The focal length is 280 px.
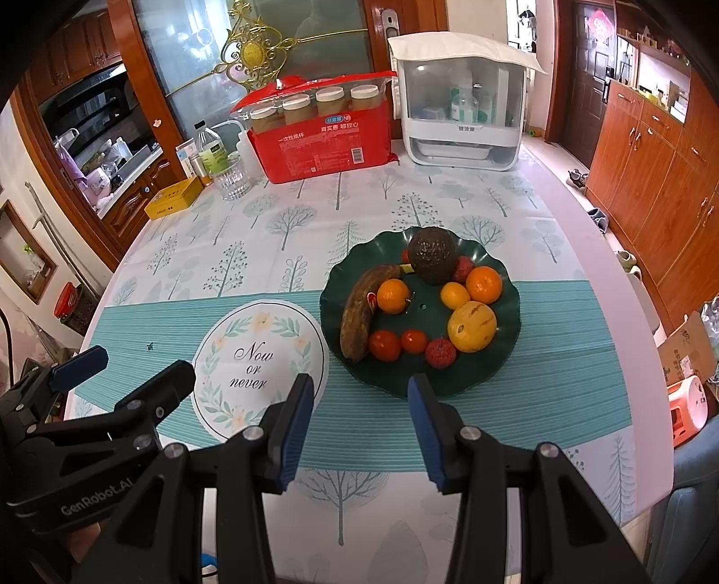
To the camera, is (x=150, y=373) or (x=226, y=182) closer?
(x=150, y=373)

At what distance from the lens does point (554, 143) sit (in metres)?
2.100

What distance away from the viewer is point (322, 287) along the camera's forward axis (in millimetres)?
378

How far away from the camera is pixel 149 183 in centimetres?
124.4

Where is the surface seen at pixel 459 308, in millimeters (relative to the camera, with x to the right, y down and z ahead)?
(104, 0, 275)

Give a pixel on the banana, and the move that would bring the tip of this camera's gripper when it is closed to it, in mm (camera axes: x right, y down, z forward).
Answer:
(357, 314), offset (-4, -30, 169)

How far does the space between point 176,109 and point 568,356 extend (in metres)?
1.073

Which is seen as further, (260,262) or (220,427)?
(260,262)

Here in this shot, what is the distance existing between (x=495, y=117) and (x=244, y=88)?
2.100 feet

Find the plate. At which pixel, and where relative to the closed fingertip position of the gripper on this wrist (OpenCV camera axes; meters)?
[505, 355], offset (0.152, 0.012, 0.129)

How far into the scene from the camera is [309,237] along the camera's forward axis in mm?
442

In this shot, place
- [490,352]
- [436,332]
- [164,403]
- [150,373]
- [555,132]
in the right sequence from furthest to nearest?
[555,132] > [150,373] > [436,332] > [490,352] > [164,403]

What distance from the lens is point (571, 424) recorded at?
22.2cm

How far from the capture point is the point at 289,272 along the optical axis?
0.403m

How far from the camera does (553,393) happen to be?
0.248m

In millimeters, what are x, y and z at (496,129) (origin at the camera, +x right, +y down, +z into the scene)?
(266, -352, 404)

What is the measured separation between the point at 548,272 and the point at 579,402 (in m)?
0.196

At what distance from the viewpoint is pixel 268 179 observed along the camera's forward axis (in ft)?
1.852

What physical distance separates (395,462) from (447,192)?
1.481ft
